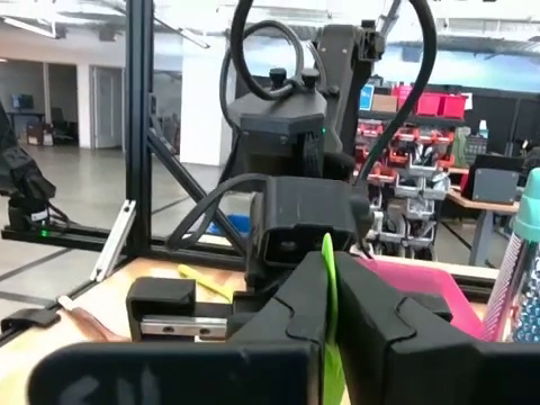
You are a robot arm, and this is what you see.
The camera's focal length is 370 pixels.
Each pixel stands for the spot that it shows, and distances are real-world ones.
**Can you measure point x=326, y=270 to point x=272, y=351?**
59 mm.

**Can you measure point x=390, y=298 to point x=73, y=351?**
57 mm.

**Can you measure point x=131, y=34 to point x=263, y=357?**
669 mm.

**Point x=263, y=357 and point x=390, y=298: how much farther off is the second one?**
38 mm.

